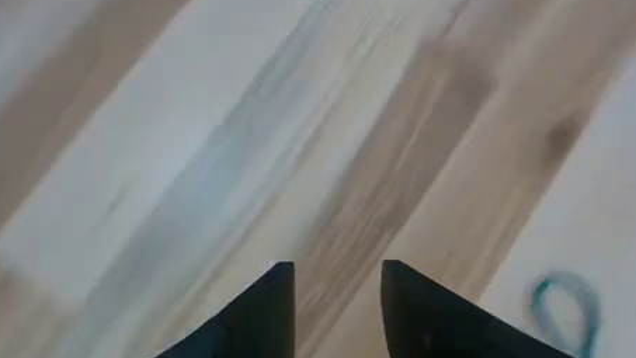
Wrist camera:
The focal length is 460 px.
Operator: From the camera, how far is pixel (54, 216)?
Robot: 0.176 m from the camera.
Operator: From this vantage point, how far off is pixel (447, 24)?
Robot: I'd say 0.210 m.
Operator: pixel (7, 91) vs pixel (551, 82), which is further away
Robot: That's pixel (551, 82).
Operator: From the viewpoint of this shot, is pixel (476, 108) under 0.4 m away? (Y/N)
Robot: Y
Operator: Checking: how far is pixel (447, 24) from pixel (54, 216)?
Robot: 0.187 m or so.
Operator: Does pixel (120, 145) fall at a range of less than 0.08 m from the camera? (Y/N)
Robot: N
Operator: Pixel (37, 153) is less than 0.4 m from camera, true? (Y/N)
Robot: Y
